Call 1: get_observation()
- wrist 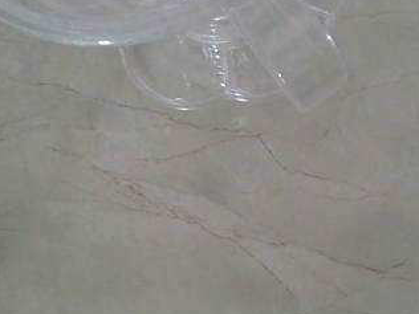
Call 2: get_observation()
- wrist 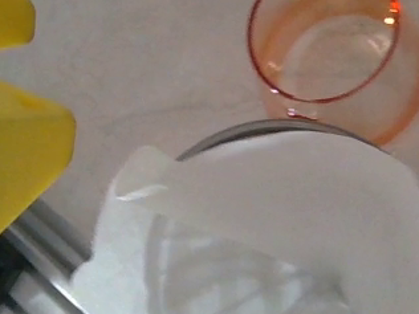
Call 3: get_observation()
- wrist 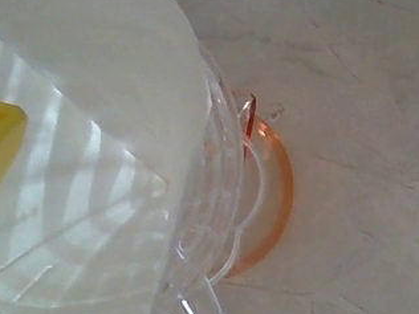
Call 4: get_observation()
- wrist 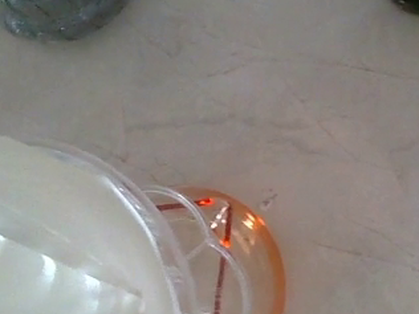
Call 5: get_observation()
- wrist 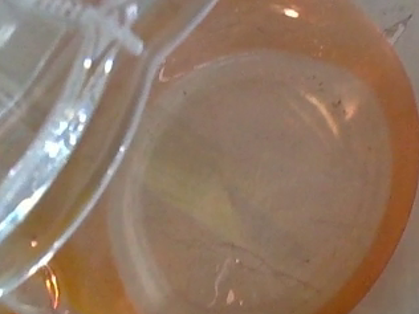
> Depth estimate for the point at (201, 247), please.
0.143 m
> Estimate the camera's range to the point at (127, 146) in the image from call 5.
0.173 m
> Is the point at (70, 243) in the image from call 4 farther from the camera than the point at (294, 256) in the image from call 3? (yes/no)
No
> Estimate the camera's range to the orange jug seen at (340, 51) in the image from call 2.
0.333 m
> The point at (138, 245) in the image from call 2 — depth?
0.161 m
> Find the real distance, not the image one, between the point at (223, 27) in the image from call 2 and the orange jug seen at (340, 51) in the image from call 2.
0.085 m
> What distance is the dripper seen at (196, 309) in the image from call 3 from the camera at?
0.307 m
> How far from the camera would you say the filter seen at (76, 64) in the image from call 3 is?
0.165 m
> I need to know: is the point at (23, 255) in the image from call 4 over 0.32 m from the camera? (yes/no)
No
